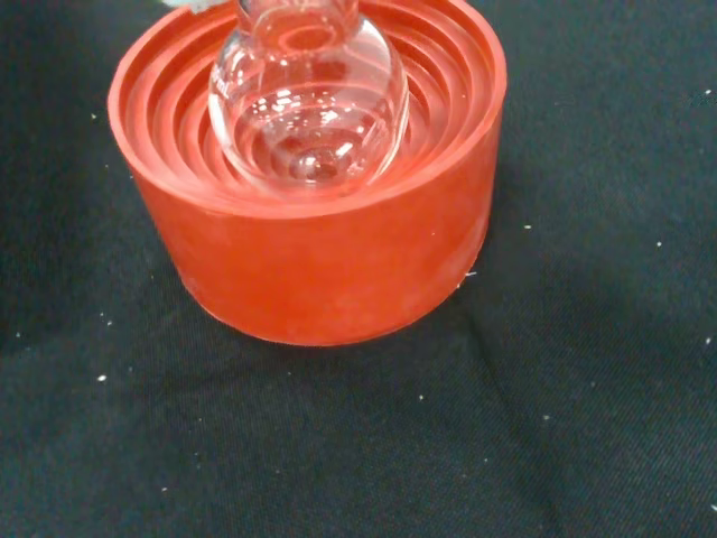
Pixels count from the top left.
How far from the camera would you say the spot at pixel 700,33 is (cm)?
The depth at the spot at pixel 700,33 is 24.1 centimetres.
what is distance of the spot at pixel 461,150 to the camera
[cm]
The z-distance from the camera to the spot at pixel 461,150 is 14.4 centimetres.
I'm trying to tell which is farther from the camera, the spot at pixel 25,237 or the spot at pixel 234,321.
Of the spot at pixel 25,237 and the spot at pixel 234,321, the one farther from the camera is the spot at pixel 25,237.
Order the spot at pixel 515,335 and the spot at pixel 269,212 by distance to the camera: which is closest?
Measured from the camera, the closer of the spot at pixel 515,335 and the spot at pixel 269,212 is the spot at pixel 269,212.
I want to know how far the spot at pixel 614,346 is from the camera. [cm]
The image puts the spot at pixel 614,346 at a depth of 16.6 centimetres.
